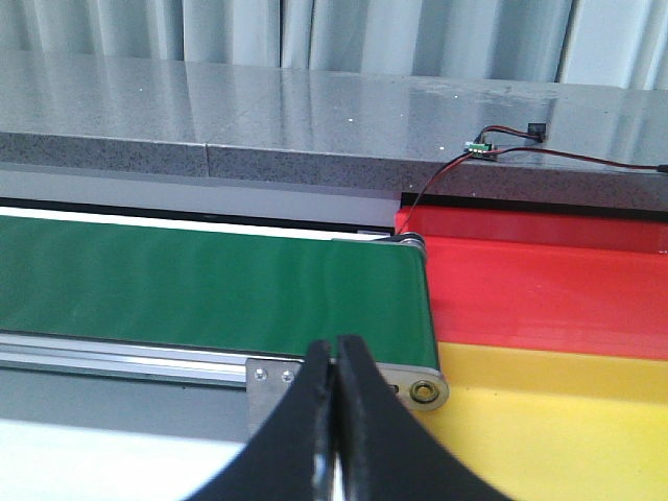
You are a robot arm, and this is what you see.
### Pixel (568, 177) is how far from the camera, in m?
0.534 m

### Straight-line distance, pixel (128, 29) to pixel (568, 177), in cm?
103.7 cm

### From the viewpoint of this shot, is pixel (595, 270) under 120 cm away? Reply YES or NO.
YES

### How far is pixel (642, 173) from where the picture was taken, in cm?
52.3 cm

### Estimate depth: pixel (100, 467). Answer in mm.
303 mm

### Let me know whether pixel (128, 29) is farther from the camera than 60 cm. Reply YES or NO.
YES

